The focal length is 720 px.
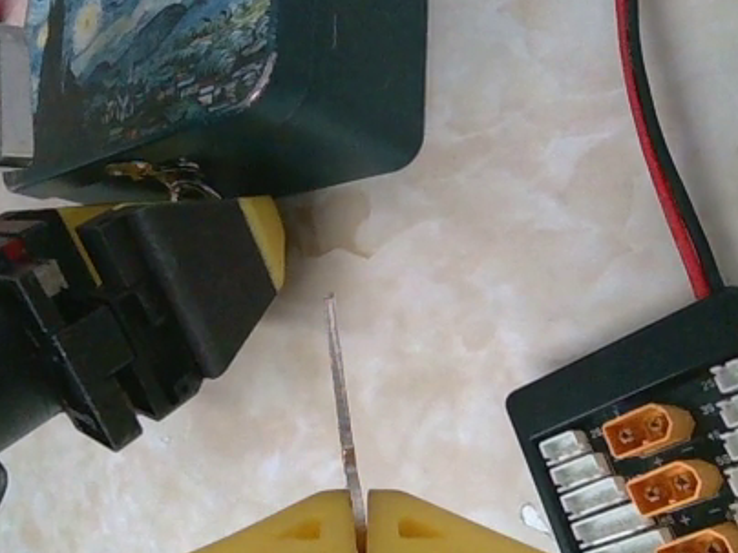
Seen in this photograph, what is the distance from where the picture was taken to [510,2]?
23.9 cm

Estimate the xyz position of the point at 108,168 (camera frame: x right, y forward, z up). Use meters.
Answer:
(-0.094, 0.255, 0.039)

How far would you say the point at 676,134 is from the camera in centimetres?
19.6

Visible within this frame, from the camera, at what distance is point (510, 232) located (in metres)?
0.225

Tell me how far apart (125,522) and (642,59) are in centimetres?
28.8

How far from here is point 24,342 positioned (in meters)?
0.209

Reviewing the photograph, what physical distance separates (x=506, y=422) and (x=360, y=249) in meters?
0.085

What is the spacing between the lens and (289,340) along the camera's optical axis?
281 millimetres

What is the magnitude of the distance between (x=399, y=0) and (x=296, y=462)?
0.170 meters

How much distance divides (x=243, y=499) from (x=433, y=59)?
182 mm

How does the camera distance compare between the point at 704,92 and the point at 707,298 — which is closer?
the point at 707,298

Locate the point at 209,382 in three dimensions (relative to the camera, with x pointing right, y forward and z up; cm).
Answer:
(-6.9, 30.8, -4.5)

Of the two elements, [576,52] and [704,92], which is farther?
[576,52]

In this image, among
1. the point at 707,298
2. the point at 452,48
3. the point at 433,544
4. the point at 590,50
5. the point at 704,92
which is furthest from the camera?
the point at 452,48

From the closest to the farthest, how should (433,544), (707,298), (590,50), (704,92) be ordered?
(433,544)
(707,298)
(704,92)
(590,50)

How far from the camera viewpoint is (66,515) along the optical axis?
363 millimetres

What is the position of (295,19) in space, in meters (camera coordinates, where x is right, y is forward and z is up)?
(-0.021, 0.205, 0.074)

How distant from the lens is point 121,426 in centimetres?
21.0

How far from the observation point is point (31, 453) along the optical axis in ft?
1.308

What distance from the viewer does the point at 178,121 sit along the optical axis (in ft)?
0.721

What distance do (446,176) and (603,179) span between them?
0.055 metres

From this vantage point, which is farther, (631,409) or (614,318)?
(614,318)

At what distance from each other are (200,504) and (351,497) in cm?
23.1
